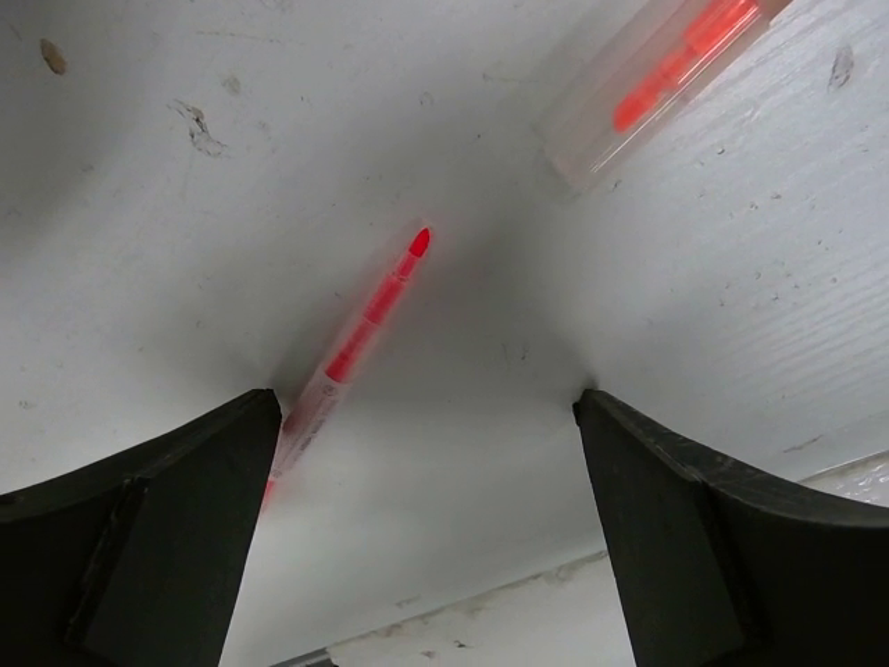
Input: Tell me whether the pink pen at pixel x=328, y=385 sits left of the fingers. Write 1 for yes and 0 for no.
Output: 1
